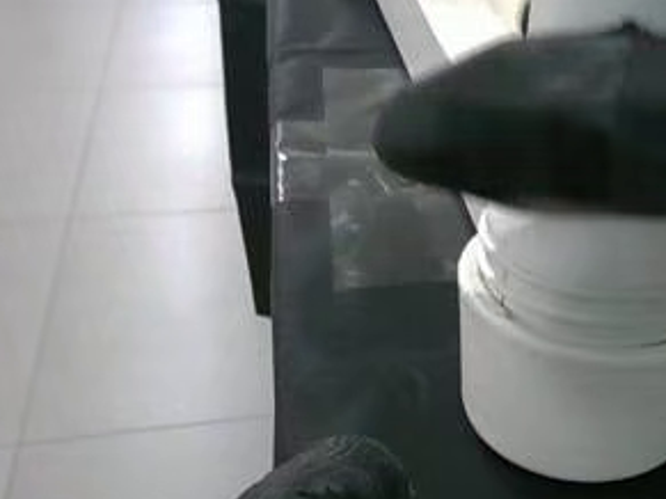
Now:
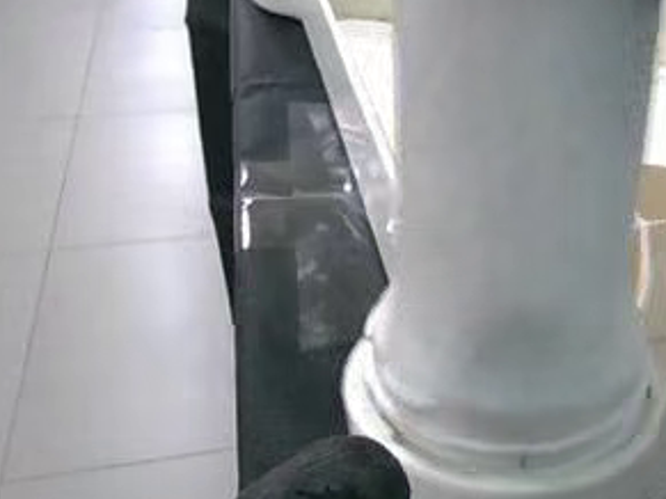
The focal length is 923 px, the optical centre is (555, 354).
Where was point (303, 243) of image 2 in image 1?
[335, 196]
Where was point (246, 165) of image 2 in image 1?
[281, 125]
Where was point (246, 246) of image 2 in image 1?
[279, 200]
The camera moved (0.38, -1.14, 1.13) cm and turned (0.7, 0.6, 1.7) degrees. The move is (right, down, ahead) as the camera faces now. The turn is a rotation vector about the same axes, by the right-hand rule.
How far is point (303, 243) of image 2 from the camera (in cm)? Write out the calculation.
Match in image 1: (335, 196)
Lens distortion: small
Without the rotation = (335, 196) rotated by (-0.7, -0.6, -1.7) degrees = (321, 214)
Disparity in y = 214 − 243 = -29 px
Pixels from centre = 214 − 354 = -140 px
Depth = (focal length × move down − pixels from centre × move ahead) / disparity = (923 × (-1.14) − (-140) × 1.13) / (-29) = (-1052.22 − (-158.2)) / (-29) = -894.02 / (-29) = 30.8 cm
